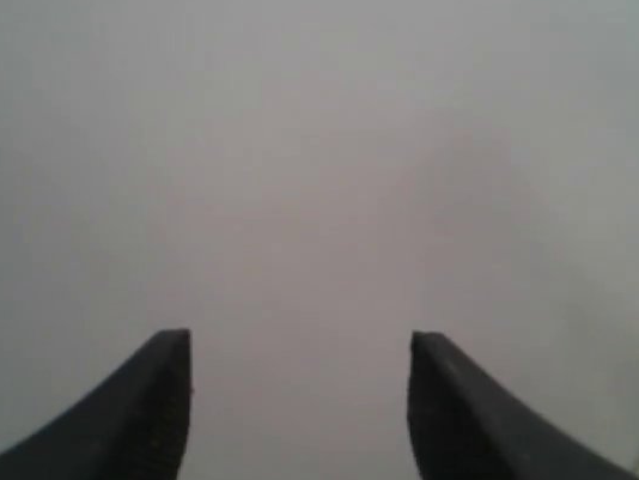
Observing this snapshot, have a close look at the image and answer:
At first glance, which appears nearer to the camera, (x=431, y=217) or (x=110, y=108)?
(x=110, y=108)

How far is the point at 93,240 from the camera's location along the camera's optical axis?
0.425m

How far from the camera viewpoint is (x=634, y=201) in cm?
60.7

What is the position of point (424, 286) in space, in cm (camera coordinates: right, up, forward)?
(9.0, -4.0, 51.5)

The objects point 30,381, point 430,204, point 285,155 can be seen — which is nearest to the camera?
point 30,381

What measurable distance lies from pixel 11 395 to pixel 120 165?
0.579ft

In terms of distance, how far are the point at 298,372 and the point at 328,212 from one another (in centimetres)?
13.0

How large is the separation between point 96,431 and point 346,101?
1.441 ft

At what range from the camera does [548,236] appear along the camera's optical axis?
567 mm

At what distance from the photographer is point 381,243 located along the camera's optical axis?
50.0 cm

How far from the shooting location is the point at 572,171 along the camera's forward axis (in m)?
0.580

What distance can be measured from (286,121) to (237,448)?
257 millimetres

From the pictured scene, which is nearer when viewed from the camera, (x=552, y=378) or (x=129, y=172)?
(x=129, y=172)

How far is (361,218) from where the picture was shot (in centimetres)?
49.3

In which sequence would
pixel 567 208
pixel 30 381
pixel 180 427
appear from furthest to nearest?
pixel 567 208
pixel 30 381
pixel 180 427

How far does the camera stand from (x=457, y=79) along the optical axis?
0.528 m

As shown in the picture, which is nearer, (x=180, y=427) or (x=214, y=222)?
(x=180, y=427)

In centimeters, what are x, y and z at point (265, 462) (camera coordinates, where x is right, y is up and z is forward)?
(-4.2, -17.1, 46.1)

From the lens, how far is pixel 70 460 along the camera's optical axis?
72mm

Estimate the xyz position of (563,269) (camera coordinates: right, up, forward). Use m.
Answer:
(0.230, -0.028, 0.571)

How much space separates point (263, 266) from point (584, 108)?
1.172ft

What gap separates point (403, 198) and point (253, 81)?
0.527 ft

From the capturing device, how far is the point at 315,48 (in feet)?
1.581
